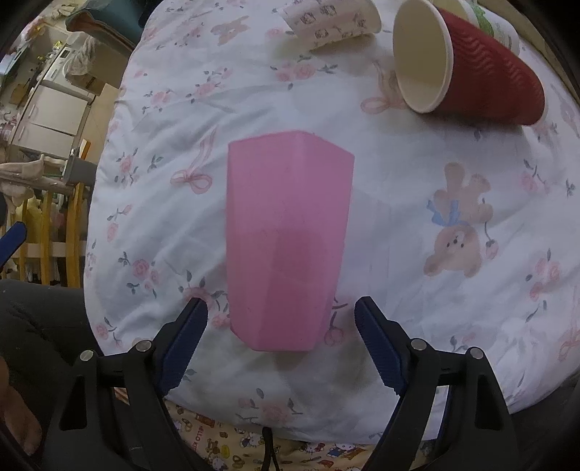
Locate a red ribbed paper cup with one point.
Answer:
(471, 61)

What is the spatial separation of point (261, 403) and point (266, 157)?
0.151 metres

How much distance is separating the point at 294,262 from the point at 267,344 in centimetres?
4.2

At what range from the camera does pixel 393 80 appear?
124 millimetres

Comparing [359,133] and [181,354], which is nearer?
[181,354]

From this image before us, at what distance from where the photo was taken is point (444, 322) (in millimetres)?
103

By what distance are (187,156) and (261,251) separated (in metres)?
0.135

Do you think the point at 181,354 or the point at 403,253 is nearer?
the point at 181,354

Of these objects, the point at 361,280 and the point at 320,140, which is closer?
the point at 320,140

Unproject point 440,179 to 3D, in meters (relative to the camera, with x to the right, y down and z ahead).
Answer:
(0.102, -0.039, 0.112)

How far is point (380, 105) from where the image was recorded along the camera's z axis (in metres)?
0.127

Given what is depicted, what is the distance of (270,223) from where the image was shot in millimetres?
88

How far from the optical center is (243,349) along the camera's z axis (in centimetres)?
13.8

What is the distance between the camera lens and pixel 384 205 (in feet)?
0.404

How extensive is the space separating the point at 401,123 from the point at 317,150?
8.8cm

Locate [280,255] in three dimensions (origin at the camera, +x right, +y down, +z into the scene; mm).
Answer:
(0, 6, 88)

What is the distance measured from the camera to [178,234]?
163mm

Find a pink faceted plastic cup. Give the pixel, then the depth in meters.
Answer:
[286, 238], 0.087 meters

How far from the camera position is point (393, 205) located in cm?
12.1
